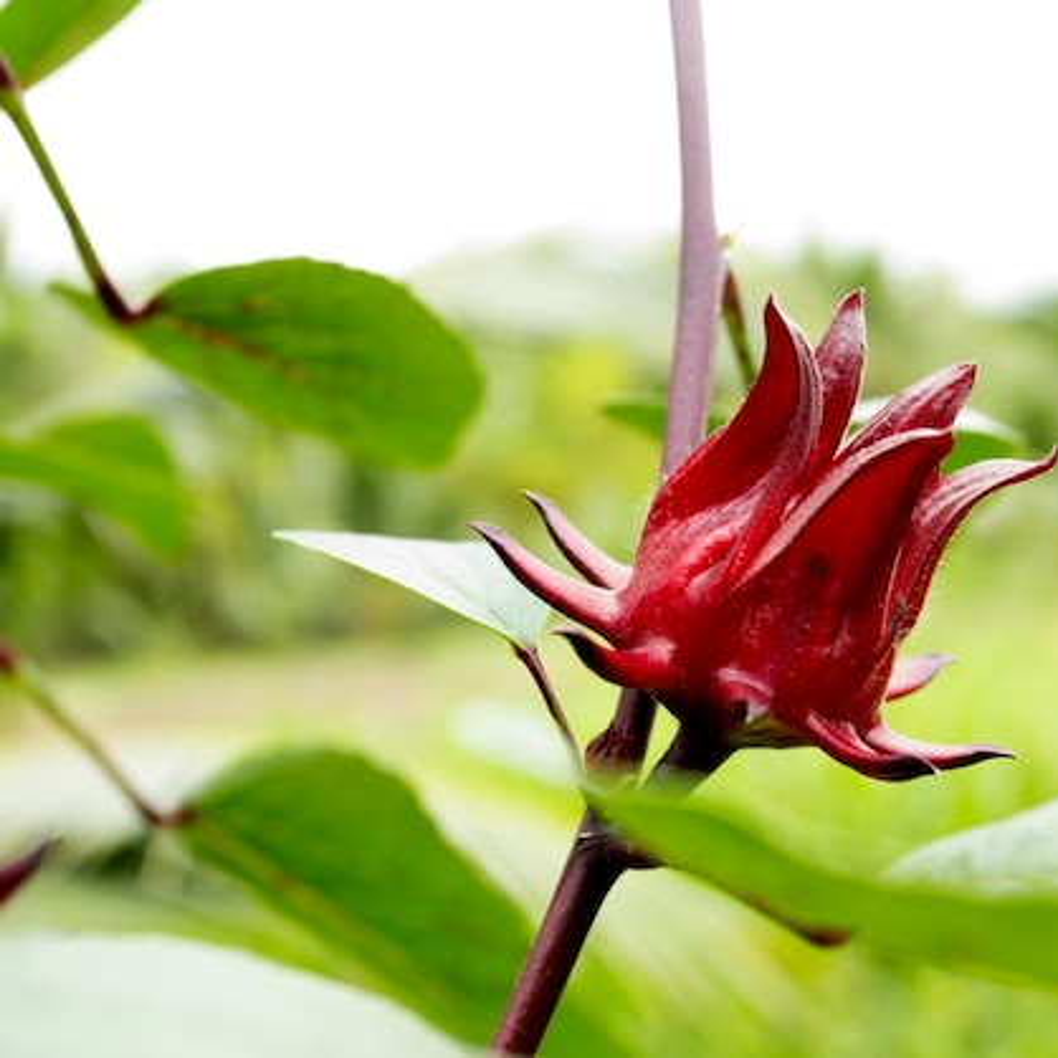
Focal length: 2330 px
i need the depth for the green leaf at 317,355 The green leaf at 317,355 sits about 31.1 cm away.
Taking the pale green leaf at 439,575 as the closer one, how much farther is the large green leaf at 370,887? By about 6.0 cm.
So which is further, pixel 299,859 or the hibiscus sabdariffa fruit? That's pixel 299,859.
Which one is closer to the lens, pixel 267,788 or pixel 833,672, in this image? Should be pixel 833,672.
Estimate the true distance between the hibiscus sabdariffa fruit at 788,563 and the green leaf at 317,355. They're about 11.9 cm apart.
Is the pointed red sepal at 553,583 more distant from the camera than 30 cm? no
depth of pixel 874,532 Looks like 21.3 cm.
